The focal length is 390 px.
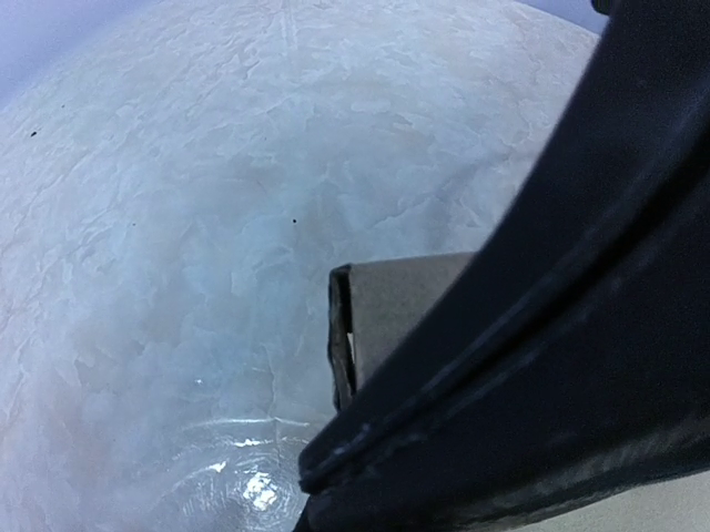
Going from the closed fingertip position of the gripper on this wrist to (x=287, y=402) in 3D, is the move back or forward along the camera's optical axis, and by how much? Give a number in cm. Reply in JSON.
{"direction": "forward", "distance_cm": 5.0}

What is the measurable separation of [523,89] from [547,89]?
0.080 ft

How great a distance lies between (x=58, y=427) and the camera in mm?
132

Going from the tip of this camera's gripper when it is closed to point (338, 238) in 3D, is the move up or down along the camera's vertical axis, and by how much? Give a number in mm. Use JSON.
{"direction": "up", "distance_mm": 64}

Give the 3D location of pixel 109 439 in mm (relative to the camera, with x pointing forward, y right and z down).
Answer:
(132, -104, 73)

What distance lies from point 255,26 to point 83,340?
0.307 m

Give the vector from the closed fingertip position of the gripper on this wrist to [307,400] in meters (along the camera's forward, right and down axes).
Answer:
(0.051, -0.020, 0.001)

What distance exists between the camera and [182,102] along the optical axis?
24.6cm

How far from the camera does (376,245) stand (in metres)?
0.182

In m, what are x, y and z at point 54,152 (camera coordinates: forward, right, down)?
(0.226, -0.228, -0.086)

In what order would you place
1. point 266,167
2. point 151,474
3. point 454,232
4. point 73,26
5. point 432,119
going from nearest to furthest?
point 151,474 < point 454,232 < point 266,167 < point 432,119 < point 73,26

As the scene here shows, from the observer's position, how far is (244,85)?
25.4 cm

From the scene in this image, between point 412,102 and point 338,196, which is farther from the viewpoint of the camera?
point 412,102

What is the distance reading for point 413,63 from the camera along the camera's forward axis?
269 millimetres

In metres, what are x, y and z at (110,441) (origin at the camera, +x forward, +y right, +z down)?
(0.131, -0.104, 0.074)

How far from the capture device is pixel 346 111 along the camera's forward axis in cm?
23.5

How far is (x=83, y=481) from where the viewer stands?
12.1 cm

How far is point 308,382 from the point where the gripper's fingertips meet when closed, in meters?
0.058

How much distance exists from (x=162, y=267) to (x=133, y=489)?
0.341 ft

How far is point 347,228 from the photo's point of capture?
18.7 centimetres

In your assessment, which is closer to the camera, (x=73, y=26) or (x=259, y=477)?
(x=259, y=477)

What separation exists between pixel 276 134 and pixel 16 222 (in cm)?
19.0

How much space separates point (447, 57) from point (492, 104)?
69 millimetres

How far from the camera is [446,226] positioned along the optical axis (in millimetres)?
188

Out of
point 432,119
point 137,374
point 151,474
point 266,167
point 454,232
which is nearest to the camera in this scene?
point 151,474

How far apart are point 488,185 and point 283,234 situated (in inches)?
4.44

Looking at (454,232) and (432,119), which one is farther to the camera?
(432,119)
